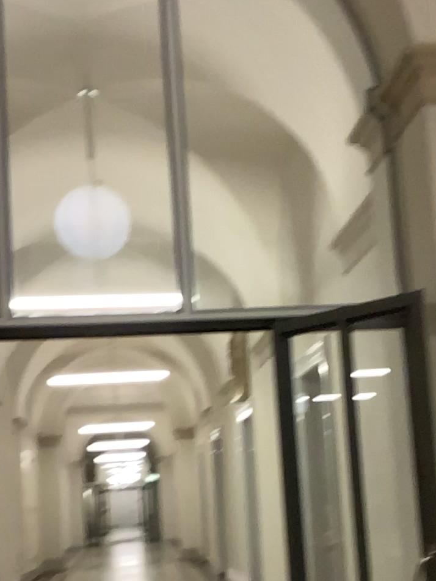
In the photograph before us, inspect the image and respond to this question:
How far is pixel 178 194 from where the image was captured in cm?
413

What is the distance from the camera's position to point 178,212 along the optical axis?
13.5ft

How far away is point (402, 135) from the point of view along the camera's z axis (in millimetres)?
4504

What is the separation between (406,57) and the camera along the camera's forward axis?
4.61m

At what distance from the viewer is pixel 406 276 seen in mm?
4388

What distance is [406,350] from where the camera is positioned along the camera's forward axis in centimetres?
418
